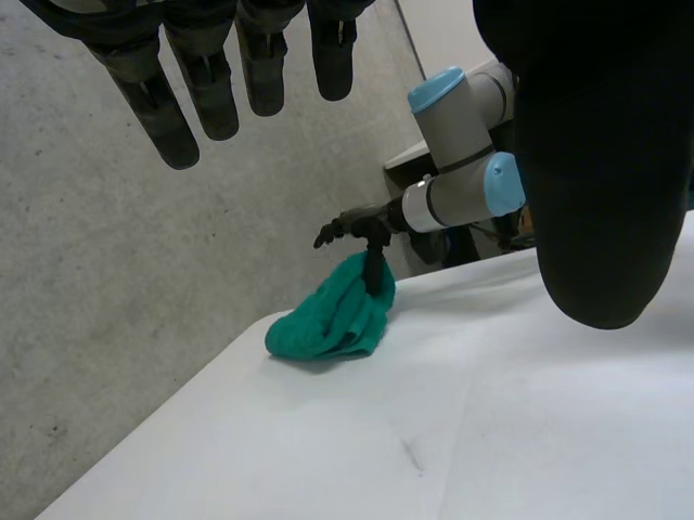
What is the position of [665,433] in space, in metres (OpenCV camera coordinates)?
(0.208, 0.112, 0.276)

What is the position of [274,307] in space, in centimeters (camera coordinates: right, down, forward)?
(-17.3, 10.3, 101.0)

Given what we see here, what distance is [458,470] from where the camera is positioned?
0.321 metres

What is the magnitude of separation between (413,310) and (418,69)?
2247mm

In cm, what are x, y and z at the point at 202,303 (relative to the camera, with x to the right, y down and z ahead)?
(-28.7, 7.9, 83.7)

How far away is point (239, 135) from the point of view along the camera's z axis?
104.1cm

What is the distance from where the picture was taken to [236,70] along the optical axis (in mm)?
1083

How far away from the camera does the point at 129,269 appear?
2.383 ft

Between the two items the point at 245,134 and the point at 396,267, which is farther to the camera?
the point at 396,267

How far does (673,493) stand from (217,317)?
2.512ft

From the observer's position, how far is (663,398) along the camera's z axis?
0.995 feet

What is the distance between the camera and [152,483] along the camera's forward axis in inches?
19.19

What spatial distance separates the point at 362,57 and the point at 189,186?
4.112ft

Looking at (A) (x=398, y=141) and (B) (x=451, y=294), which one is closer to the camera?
(B) (x=451, y=294)

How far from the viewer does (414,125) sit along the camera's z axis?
2.212m

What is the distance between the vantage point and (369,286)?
0.587m

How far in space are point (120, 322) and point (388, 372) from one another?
0.464m

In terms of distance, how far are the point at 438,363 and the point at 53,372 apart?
0.532 meters

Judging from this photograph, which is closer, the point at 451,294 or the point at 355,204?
the point at 451,294

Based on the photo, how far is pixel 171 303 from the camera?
30.68 inches

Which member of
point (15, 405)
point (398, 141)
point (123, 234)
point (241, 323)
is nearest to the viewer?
point (15, 405)

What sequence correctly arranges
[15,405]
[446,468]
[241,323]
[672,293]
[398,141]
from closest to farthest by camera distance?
1. [446,468]
2. [672,293]
3. [15,405]
4. [241,323]
5. [398,141]

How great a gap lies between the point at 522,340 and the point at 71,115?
2.514 feet
